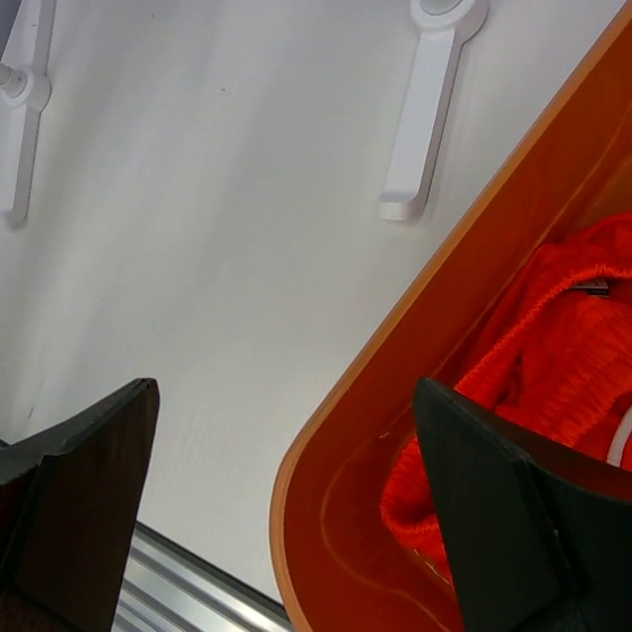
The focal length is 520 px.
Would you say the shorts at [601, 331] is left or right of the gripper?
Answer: Right.
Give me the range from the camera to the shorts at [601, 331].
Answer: Around 23.8 cm.
